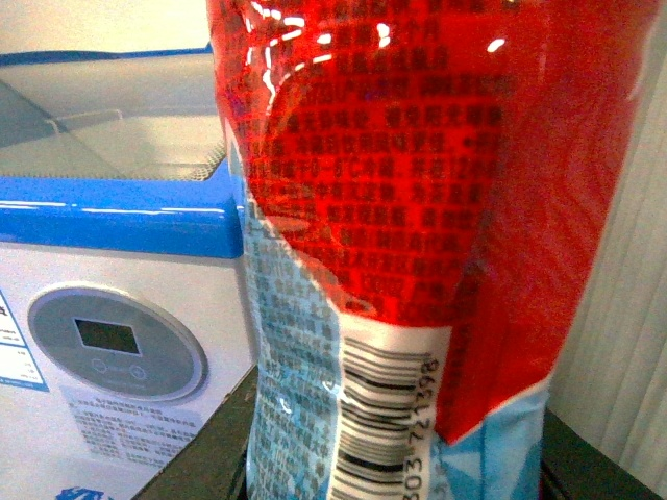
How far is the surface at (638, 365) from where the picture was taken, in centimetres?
Looks like 54.1 centimetres.
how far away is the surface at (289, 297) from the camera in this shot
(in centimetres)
Roughly 6.4 centimetres.
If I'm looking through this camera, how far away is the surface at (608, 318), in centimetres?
About 58.4 centimetres from the camera.
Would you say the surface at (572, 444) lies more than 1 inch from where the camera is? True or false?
True
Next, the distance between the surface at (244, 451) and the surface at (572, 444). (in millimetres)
Straight line: 53 millimetres.
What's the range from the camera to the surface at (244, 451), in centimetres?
It's roughly 6.5 centimetres from the lens.
